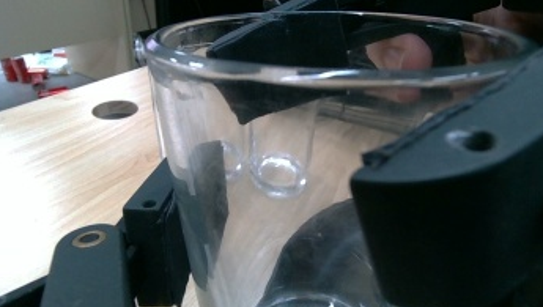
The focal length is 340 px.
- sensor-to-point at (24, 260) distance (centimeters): 22.0
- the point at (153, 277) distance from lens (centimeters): 8.7
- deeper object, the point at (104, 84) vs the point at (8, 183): point at (104, 84)
